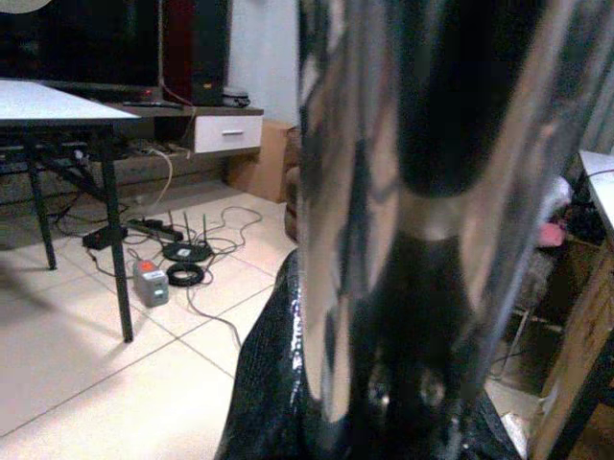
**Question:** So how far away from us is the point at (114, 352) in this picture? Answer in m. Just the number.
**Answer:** 1.141

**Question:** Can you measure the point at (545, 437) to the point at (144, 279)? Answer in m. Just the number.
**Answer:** 1.221

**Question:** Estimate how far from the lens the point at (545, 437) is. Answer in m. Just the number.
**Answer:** 0.833

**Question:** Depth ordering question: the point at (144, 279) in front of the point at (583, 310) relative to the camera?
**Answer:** no

